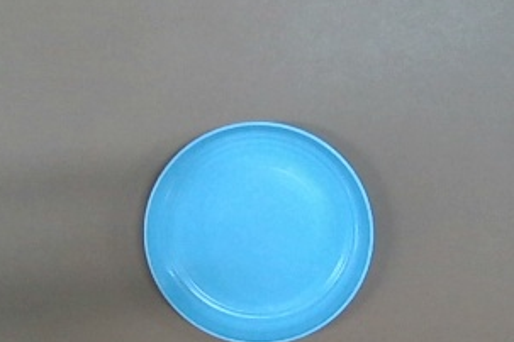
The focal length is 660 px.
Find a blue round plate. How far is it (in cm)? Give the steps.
Location: (257, 232)
Edge pixels: (143, 233), (374, 233)
Span in pixels = 374 - 143 = 231 px
Physical span ≈ 19.9 cm
Distance from the camera = focal length * physical span / span in pixels = 660 * 19.9 / 231 = 56.9 cm
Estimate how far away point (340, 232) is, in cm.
57.9
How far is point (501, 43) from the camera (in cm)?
54.4
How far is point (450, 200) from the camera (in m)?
0.575
